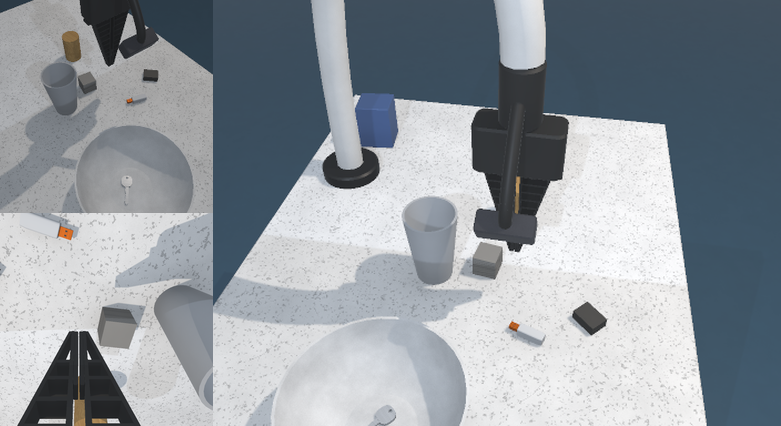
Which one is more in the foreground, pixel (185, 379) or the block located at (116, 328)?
block located at (116, 328)
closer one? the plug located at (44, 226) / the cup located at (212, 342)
cup
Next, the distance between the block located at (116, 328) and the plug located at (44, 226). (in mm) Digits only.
114
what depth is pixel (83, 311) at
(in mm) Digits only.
198
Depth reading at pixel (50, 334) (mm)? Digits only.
208
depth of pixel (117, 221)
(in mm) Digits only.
158
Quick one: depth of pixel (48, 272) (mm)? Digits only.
170
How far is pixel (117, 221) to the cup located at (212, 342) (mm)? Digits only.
123
